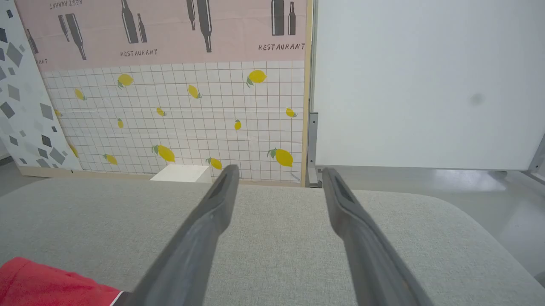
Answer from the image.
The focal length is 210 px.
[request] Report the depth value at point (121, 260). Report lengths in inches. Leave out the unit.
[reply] 11.5
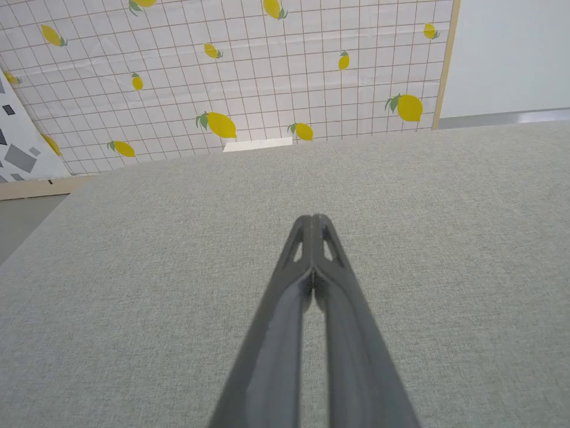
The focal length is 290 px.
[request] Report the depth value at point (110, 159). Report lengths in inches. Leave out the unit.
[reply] 38.7
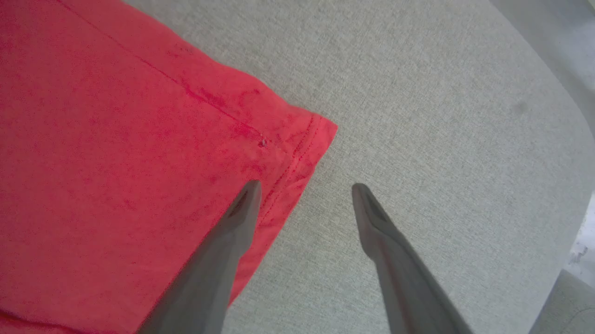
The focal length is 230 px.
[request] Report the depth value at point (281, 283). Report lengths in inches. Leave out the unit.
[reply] 5.7
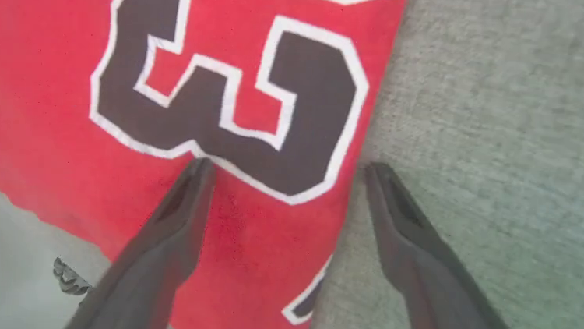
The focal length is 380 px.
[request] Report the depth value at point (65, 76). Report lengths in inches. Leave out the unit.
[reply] 5.4
